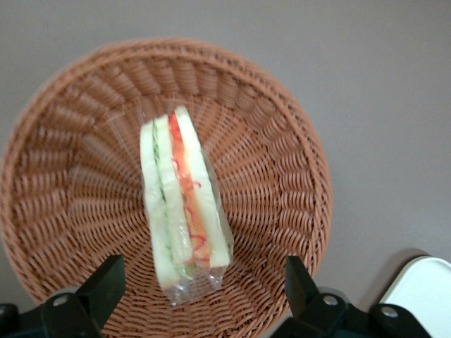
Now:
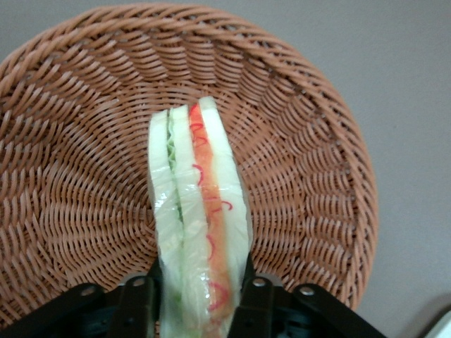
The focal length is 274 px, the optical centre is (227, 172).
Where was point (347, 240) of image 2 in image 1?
[310, 206]
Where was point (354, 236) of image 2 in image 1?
[314, 202]
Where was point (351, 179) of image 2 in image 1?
[307, 158]
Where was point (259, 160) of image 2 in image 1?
[238, 150]
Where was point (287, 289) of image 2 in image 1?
[270, 254]
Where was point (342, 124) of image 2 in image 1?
[296, 117]
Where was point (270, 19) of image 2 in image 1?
[238, 38]
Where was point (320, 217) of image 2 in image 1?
[290, 191]
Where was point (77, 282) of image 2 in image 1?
[101, 261]
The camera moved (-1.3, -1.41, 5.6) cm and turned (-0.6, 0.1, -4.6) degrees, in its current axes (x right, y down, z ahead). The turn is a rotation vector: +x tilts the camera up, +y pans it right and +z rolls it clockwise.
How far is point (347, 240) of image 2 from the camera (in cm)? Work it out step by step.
Same point in image 1: (310, 206)
Lens distortion: small
Without the rotation = (310, 206) rotated by (0.6, -0.1, 4.6) degrees = (306, 210)
Disparity in x = 306 - 347 = -41 px
Pixels from centre = 306 - 227 = 79 px
Depth = (focal length * move right - pixels from centre * move ahead) / disparity = (274 * (-1.3) - 79 * 5.6) / (-41) = (-356.2 - 442.4) / (-41) = -798.6 / (-41) = 19.5 cm
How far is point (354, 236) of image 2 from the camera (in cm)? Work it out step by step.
Same point in image 1: (314, 202)
Lens distortion: small
Without the rotation = (314, 202) rotated by (0.6, -0.1, 4.6) degrees = (311, 206)
Disparity in x = 311 - 354 = -43 px
Pixels from centre = 311 - 227 = 84 px
Depth = (focal length * move right - pixels from centre * move ahead) / disparity = (274 * (-1.3) - 84 * 5.6) / (-43) = (-356.2 - 470.4) / (-43) = -826.6 / (-43) = 19.2 cm
